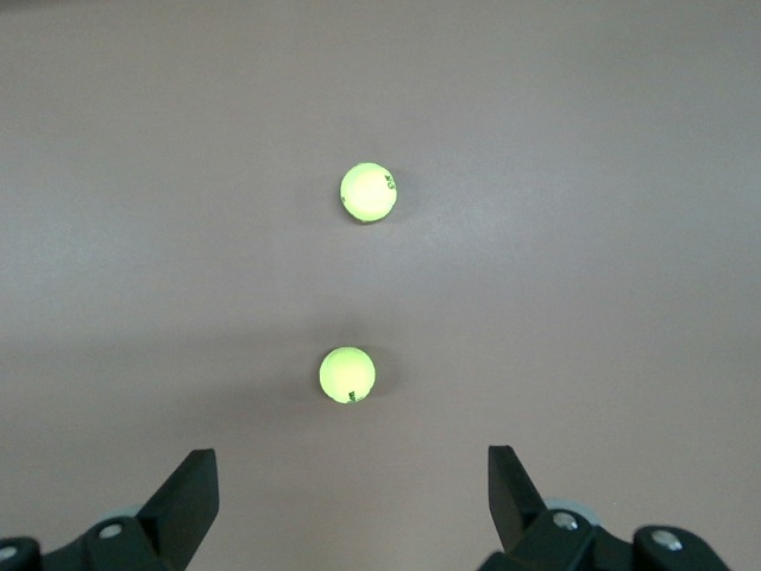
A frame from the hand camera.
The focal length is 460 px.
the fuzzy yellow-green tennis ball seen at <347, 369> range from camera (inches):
21
